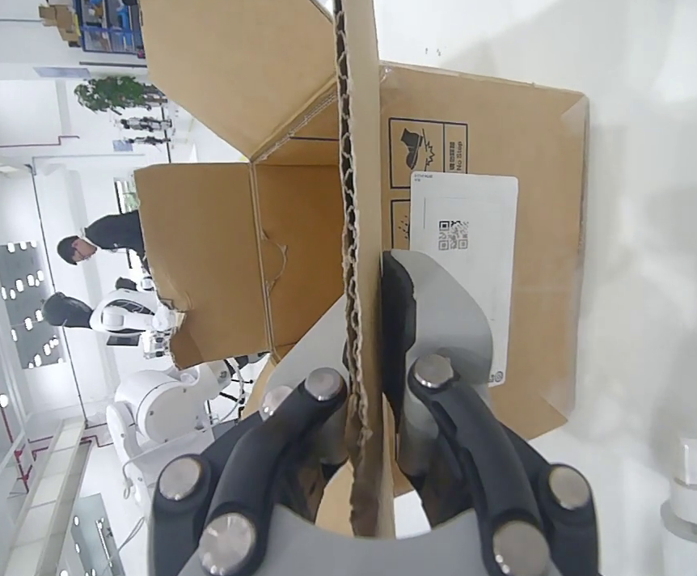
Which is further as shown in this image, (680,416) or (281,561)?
(680,416)

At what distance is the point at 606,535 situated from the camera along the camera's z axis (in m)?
0.272

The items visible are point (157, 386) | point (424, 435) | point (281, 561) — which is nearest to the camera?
point (281, 561)

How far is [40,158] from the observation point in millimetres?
6284

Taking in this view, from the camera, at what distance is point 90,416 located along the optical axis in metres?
7.062

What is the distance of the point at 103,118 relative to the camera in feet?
20.170

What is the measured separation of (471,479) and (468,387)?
20 mm

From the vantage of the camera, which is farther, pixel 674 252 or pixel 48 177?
pixel 48 177

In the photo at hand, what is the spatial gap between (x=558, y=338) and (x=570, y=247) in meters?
0.065

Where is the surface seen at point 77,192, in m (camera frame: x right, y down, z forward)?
(-4.495, -1.569, 6.593)

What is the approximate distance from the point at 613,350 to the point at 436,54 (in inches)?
12.09

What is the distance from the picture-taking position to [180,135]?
6.295 metres

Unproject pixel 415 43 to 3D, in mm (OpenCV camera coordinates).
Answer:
(65, -251, 387)

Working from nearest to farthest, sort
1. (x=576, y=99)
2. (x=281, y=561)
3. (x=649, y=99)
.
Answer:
(x=281, y=561), (x=649, y=99), (x=576, y=99)

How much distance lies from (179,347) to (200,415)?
124mm

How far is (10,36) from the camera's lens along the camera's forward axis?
455.8 centimetres

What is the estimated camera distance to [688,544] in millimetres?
188

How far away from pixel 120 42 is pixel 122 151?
204.4 cm

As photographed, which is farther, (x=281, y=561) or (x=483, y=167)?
(x=483, y=167)

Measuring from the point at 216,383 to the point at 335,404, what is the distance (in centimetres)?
50.0

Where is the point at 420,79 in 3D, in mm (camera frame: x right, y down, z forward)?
(32, -99, 180)

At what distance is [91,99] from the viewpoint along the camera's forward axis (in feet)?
18.223

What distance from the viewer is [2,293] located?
653.1 cm
